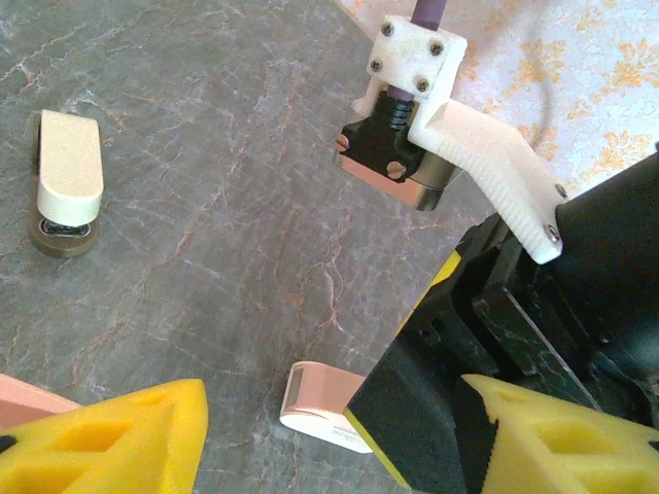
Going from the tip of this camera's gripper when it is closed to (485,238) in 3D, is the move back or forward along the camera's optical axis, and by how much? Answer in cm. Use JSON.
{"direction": "forward", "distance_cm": 4.1}

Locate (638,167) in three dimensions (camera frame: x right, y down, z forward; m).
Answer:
(0.085, -0.022, 0.109)

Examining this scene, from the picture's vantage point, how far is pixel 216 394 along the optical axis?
7.47 inches

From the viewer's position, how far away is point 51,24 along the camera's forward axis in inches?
9.44

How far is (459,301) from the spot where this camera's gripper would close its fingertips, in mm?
42

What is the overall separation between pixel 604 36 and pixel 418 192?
0.432m

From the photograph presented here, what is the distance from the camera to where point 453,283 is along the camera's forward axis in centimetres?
11.1

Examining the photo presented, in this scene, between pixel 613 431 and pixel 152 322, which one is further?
pixel 152 322

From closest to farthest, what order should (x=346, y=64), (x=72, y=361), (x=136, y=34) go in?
(x=72, y=361)
(x=136, y=34)
(x=346, y=64)

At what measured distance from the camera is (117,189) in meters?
0.212

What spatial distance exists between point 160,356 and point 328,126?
0.234 meters

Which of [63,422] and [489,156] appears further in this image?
[489,156]

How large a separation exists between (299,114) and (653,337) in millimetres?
282

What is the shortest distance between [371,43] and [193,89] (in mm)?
272

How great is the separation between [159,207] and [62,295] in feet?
0.220

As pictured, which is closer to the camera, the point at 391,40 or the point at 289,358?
the point at 391,40

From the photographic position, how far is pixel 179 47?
0.290 m

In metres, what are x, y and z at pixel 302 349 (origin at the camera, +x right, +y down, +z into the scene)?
(-0.012, 0.057, 0.226)

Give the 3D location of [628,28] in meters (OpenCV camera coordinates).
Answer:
(0.301, -0.217, 0.398)

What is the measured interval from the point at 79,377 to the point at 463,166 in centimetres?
16.6

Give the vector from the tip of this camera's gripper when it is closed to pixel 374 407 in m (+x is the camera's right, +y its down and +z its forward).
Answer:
(0.015, 0.016, 0.034)

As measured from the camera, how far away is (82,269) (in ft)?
0.604

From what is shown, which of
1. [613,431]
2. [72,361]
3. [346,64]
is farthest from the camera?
[346,64]

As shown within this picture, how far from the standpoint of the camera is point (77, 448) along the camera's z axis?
72mm

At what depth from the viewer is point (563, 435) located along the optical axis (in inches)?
2.78

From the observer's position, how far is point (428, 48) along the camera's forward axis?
0.106 metres

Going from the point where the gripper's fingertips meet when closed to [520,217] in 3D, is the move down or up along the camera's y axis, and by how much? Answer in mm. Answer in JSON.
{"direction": "up", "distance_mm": 43}
